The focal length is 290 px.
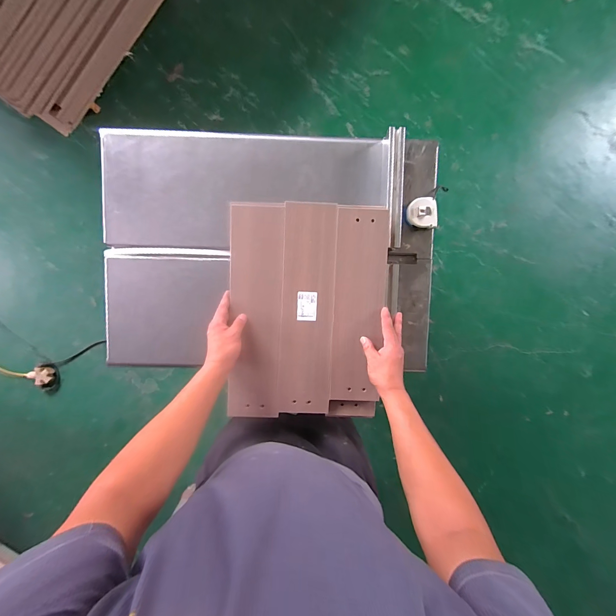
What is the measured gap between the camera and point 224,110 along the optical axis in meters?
1.522

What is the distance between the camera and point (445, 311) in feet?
5.748

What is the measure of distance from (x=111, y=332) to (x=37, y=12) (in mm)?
1265

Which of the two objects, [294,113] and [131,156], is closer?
[131,156]

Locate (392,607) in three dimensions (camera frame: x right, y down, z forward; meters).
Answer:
(0.067, 0.237, 0.232)

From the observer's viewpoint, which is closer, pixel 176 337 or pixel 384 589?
pixel 384 589

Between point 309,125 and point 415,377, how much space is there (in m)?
1.446

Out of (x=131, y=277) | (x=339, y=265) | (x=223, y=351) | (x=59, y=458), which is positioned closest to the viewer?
(x=223, y=351)

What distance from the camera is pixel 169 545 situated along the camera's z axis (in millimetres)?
256

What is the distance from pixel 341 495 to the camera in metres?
0.370

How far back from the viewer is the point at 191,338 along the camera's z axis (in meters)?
0.746

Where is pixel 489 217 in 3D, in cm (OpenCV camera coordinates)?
(108.8, -54.2, 175.4)

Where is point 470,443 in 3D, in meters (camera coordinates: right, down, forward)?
(1.004, 0.837, 1.804)

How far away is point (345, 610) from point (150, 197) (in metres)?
0.787

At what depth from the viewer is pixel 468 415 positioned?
1855mm

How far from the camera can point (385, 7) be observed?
1.507 meters

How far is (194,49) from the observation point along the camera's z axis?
1.528 metres

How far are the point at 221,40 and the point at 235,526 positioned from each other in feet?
6.744

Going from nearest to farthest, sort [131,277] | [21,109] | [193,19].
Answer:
[131,277], [21,109], [193,19]

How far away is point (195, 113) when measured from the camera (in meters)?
1.509

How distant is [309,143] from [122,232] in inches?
19.18

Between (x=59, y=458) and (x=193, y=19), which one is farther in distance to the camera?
(x=59, y=458)

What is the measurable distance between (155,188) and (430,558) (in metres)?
0.873
